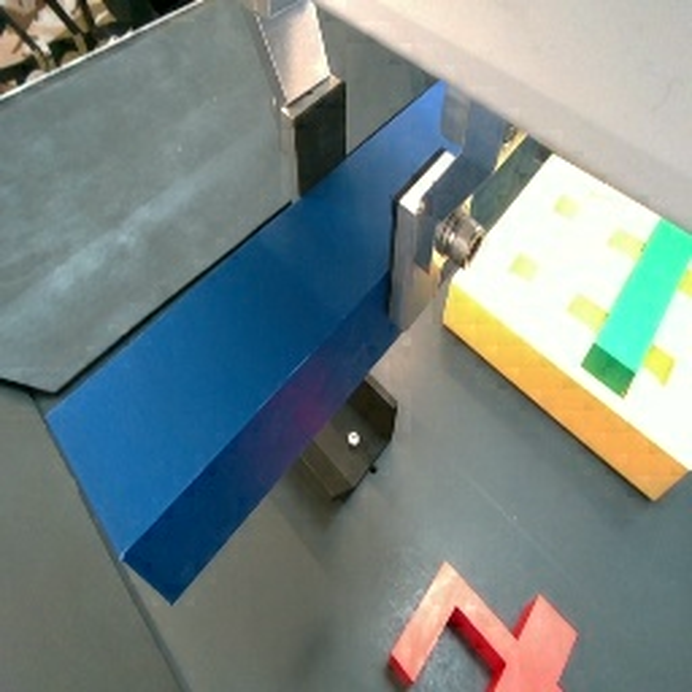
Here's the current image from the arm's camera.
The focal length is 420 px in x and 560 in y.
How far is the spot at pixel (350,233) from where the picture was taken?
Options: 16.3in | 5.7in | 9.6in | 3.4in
5.7in
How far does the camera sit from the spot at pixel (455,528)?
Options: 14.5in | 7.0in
14.5in
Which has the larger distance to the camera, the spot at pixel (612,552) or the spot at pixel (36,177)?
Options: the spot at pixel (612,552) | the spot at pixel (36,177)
the spot at pixel (36,177)
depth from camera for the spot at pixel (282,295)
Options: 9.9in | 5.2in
5.2in
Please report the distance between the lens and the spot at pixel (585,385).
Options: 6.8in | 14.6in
14.6in
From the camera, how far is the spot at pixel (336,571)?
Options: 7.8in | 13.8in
13.8in
